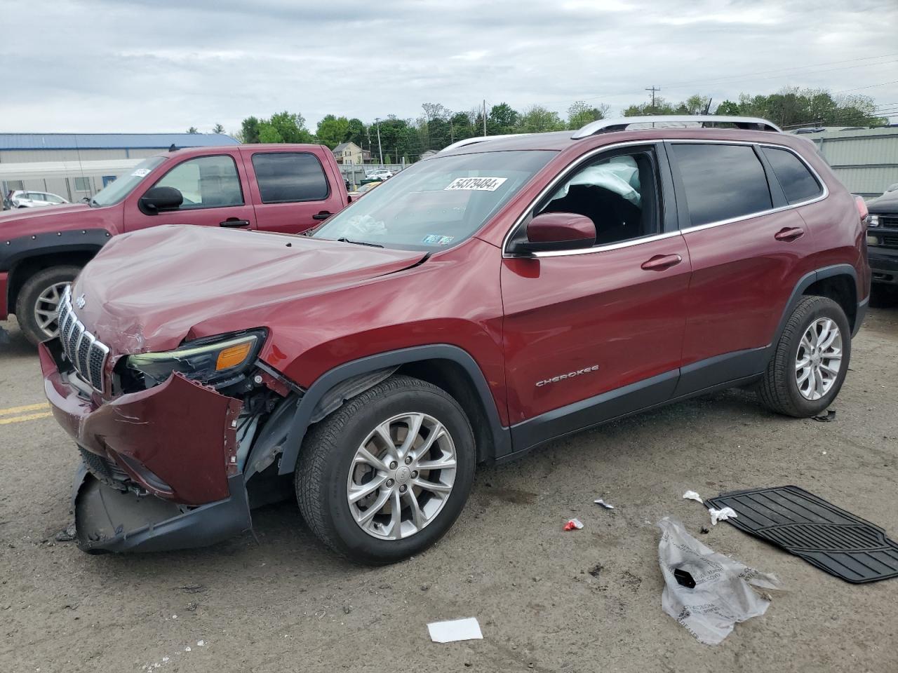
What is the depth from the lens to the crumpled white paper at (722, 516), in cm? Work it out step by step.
Edge pixels: (710, 521), (736, 512)
Real span parallel to the image plane ~ 13.1 cm
Apparent span = sqrt((736 - 710)**2 + (521 - 512)**2) = 28 px
Focal length ~ 710 px
Distance from the camera = focal length * real span / apparent span = 710 * 13.1 / 28 = 332.2 cm
